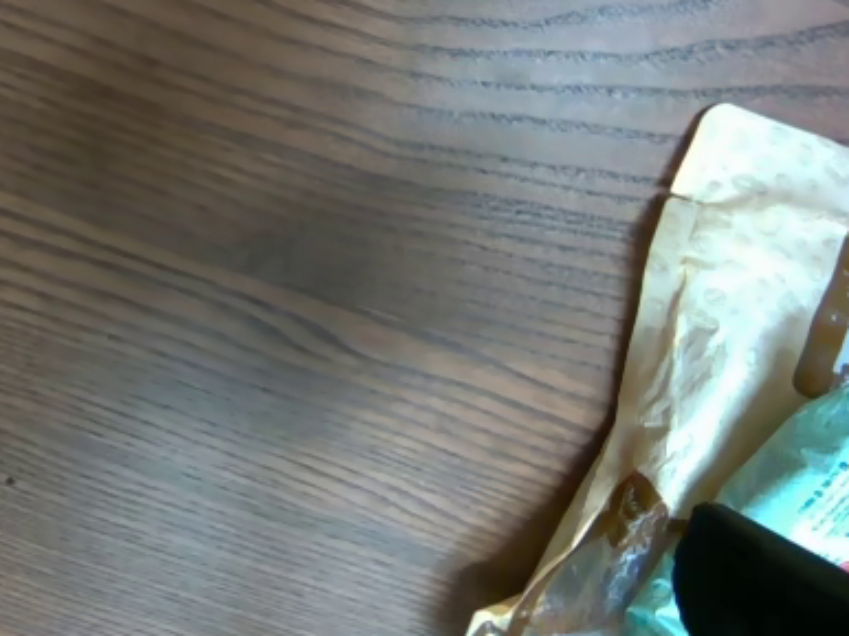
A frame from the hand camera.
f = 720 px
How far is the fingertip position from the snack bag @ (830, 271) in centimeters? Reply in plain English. The distance from the fingertips to the snack bag @ (830, 271) is 16.9 centimeters.
